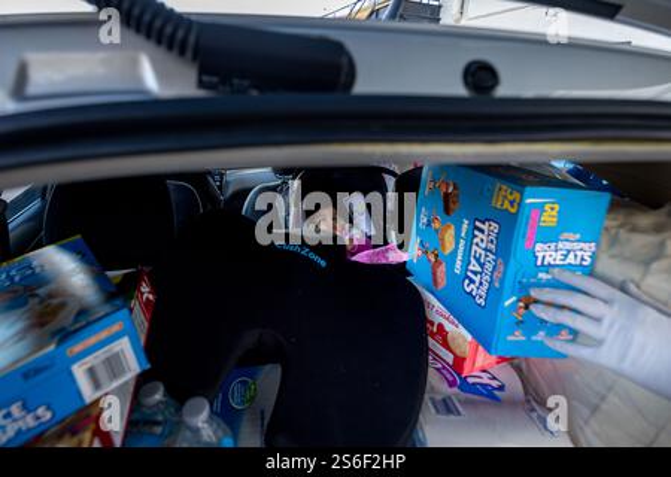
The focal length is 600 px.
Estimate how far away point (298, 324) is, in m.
0.789
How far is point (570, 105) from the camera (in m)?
0.539
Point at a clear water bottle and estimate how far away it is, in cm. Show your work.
Location: (200, 427)
Opposite edges: (182, 421), (233, 438)
Size in pixels = √((233 − 182)² + (438 − 421)²) = 54 px
True size ≈ 5.9 cm
Depth = focal length × true size / size in pixels = 600 × 5.9 / 54 = 65.6 cm
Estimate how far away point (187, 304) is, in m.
0.816
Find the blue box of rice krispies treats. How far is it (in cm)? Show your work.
Location: (503, 248)
Opposite edges: (473, 167), (540, 357)
Size in pixels = √((540 − 473)² + (357 − 167)²) = 201 px
True size ≈ 24.8 cm
Depth = focal length × true size / size in pixels = 600 × 24.8 / 201 = 74.0 cm
